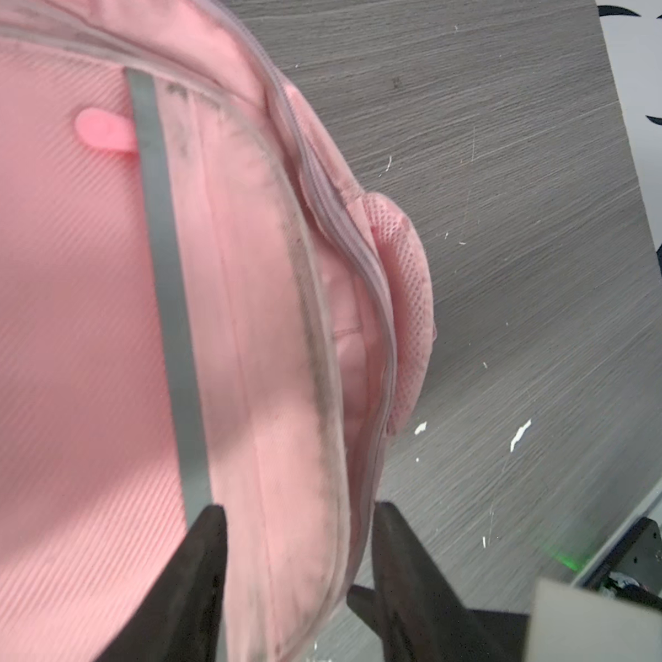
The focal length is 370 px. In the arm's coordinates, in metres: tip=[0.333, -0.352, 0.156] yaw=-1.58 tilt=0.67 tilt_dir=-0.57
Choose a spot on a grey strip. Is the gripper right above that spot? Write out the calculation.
Grey strip: pixel (141, 84)
Going straight down, the gripper lands at: (200, 431)
Error right in the image ≈ -0.038 m
Error up in the image ≈ 0.143 m
Image right, in the arm's axes = (cos(yaw), sin(yaw)) = (cos(-1.58), sin(-1.58)) = (-0.009, -1.000)
Image up, in the arm's axes = (-sin(yaw), cos(yaw)) = (1.000, -0.009)
Move = error right · image right + error up · image up = -0.038 · (-0.009, -1.000) + 0.143 · (1.000, -0.009) = (0.143, 0.037) m
Goal = tip + move = (0.333, -0.352) + (0.143, 0.037) = (0.476, -0.315) m
Distance to move = √(0.143² + 0.037²) = 0.148 m
Lined up (within 0.02 m)? 0.148 ≥ 0.02, so no
